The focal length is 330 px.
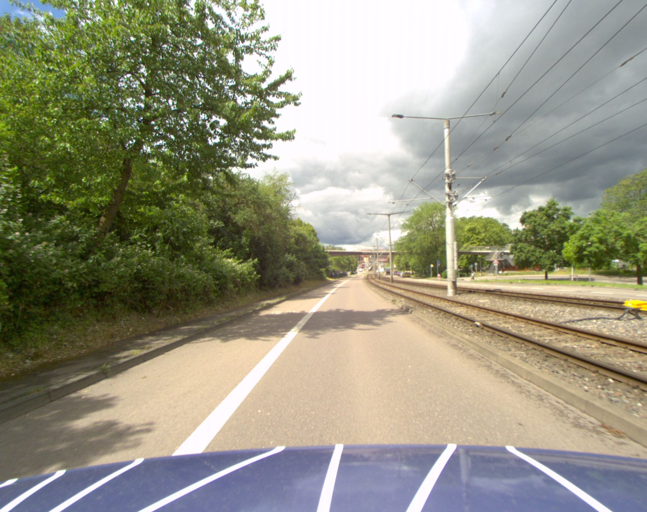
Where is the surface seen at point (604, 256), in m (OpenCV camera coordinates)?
(25.11, 0.04, 28.46)

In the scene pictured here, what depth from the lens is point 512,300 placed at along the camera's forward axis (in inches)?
608

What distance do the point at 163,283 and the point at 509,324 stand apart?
34.5 ft

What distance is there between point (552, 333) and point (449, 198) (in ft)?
43.7

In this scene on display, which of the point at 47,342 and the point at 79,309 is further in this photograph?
the point at 79,309

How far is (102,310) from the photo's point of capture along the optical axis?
871 cm

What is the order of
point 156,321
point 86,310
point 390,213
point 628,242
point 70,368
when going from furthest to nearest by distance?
point 390,213, point 628,242, point 156,321, point 86,310, point 70,368

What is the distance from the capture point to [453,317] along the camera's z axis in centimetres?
1079

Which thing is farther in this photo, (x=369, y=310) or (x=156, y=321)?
(x=369, y=310)

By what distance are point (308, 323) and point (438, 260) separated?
67.4 m

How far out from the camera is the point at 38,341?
6.60m

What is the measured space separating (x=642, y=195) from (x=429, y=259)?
37842 mm

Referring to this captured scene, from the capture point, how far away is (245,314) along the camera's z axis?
1352 cm

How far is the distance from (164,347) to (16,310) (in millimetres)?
2590

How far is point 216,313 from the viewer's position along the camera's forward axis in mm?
14015

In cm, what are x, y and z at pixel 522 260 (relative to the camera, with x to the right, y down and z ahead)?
(2927, 70, 4748)

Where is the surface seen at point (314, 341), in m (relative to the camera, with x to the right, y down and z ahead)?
(-0.20, 2.18, 8.34)

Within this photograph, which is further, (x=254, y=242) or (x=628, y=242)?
(x=628, y=242)

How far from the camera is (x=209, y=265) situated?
53.9ft

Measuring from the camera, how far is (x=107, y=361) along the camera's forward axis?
256 inches

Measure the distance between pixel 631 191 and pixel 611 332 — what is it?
55.4m

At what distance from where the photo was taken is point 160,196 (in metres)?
10.6

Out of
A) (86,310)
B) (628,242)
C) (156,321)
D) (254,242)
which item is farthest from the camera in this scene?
(628,242)
